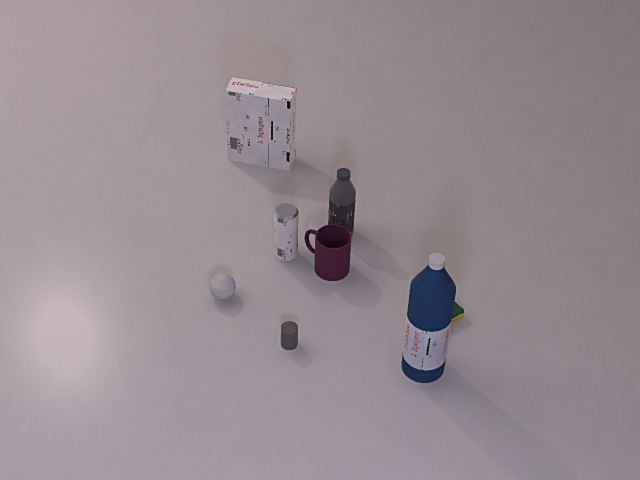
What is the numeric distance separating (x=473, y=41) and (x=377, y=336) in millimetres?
1138

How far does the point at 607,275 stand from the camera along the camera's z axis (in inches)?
103.61

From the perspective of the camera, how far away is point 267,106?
274.2 cm

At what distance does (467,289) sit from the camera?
8.495ft

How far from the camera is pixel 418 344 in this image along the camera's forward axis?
232.1cm

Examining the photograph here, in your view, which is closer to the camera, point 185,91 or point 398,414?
point 398,414

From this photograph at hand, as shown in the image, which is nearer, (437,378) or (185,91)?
(437,378)

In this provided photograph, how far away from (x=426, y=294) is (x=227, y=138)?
81.5 cm

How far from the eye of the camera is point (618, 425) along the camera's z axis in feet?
7.65

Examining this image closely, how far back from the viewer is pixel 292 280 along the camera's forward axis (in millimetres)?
2595

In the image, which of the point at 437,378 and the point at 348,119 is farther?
the point at 348,119

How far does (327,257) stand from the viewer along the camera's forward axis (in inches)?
100.35

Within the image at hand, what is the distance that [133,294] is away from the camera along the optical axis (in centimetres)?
255.2

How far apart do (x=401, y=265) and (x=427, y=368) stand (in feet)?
1.12

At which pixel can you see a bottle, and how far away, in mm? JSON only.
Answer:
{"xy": [428, 322], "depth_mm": 2271}

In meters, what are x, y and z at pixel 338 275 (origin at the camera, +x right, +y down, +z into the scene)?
(0.040, 0.078, 2.588)

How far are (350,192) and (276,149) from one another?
300mm

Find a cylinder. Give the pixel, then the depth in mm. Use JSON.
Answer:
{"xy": [289, 335], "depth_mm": 2418}

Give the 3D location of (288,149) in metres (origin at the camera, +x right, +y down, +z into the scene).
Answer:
(-0.075, -0.215, 2.816)
